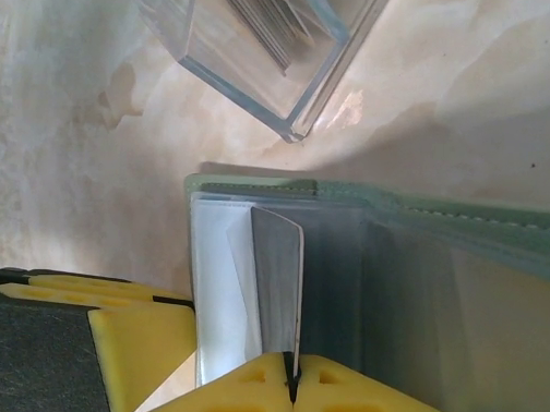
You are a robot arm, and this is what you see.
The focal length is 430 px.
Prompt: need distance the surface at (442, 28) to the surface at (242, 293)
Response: Roughly 3.6 inches

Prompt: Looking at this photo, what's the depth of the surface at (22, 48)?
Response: Roughly 12.0 inches

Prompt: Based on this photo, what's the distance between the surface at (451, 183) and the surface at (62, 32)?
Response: Roughly 9.6 inches

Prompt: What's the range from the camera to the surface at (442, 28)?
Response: Roughly 3.7 inches

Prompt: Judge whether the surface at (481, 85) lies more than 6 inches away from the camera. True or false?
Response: False

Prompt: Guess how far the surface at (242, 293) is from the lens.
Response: Roughly 5.3 inches

